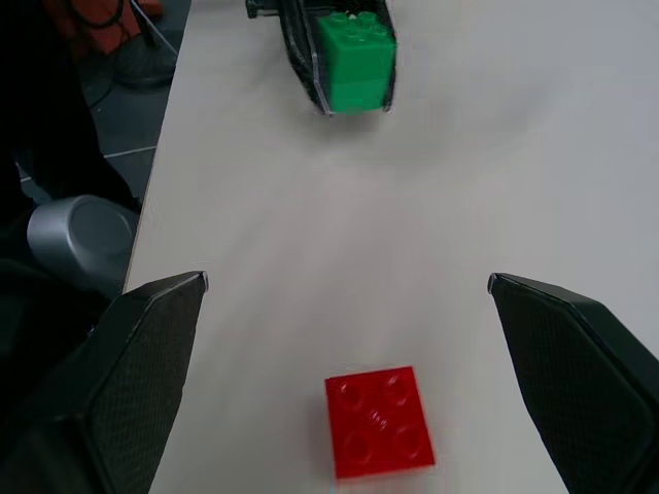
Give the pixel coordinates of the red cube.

column 380, row 420

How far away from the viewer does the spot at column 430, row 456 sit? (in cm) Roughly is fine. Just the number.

12

